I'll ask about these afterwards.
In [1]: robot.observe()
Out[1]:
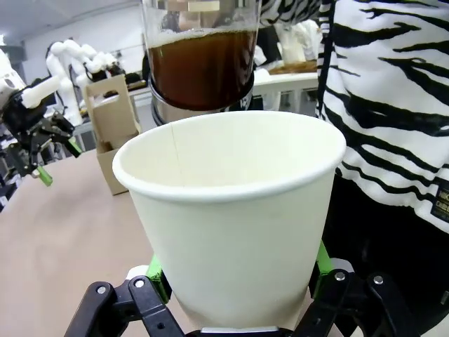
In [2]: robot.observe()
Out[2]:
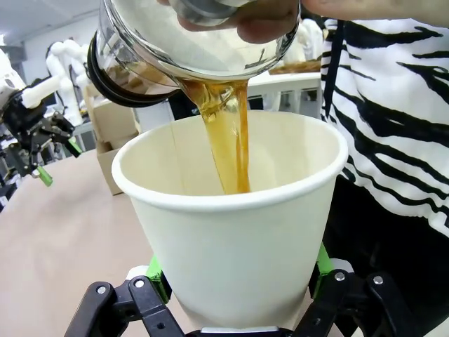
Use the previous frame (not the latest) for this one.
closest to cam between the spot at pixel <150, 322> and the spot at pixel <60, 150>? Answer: The spot at pixel <150, 322> is closest.
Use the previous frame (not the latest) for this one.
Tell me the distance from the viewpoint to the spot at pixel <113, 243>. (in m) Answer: 0.4 meters from the camera.
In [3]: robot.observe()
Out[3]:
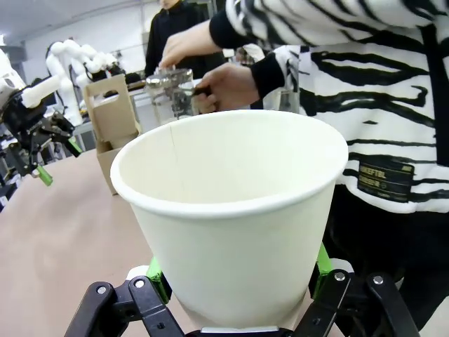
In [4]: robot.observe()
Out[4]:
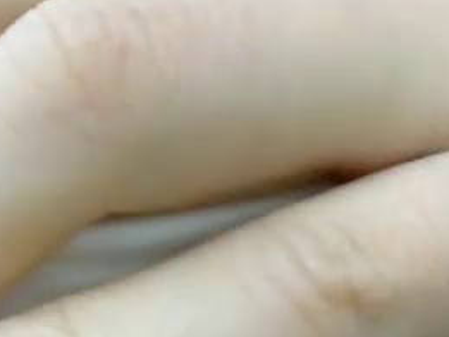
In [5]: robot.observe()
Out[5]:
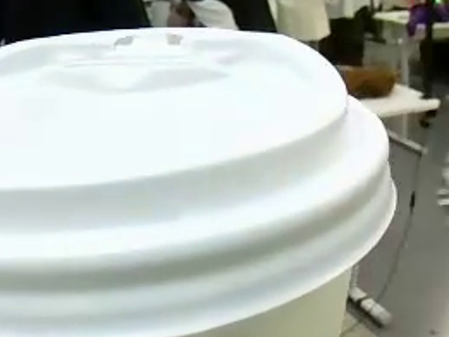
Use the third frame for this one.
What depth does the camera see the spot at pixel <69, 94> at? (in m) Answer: Maybe 1.7 meters.
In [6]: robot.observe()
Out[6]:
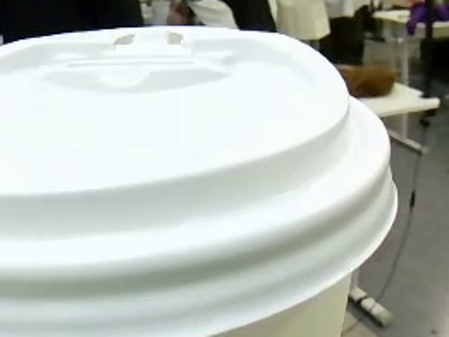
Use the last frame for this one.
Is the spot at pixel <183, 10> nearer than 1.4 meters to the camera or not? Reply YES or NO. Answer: NO
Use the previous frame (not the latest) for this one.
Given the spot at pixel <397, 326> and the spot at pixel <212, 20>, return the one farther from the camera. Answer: The spot at pixel <212, 20>, by depth.
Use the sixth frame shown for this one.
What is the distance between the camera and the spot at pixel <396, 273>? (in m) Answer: The camera is 2.7 meters from the spot at pixel <396, 273>.
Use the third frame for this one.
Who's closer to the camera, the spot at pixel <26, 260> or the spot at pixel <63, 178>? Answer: The spot at pixel <26, 260>, by the look of it.
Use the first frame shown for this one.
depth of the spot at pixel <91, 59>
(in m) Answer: I'd estimate 1.9 meters.
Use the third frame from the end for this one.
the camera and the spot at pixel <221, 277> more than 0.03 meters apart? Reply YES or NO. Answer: YES
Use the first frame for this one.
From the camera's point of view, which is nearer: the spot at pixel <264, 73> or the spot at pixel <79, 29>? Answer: The spot at pixel <264, 73>, by the look of it.
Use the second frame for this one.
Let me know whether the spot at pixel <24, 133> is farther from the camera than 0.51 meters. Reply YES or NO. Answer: NO
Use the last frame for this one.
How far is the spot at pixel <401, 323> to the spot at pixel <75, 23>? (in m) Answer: approx 1.7 meters
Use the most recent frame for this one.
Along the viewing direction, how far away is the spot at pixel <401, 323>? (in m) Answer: Roughly 2.4 meters from the viewpoint.
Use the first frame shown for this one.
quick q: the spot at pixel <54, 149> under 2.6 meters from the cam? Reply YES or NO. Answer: YES
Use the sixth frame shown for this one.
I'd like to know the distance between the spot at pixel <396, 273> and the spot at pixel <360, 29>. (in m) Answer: Around 2.2 meters.
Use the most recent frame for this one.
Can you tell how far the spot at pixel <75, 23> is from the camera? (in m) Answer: Estimated at 2.1 meters.
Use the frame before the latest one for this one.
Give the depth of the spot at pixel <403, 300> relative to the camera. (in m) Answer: 2.6 meters, roughly.
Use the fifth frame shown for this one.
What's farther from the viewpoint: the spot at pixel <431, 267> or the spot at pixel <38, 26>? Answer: The spot at pixel <431, 267>, it's more distant.
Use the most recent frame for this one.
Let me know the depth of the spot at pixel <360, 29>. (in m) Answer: Roughly 4.4 meters from the viewpoint.
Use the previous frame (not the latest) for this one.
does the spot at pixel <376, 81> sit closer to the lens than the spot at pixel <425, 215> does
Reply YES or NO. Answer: YES
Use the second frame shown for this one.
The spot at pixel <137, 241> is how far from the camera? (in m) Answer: 0.4 meters from the camera.
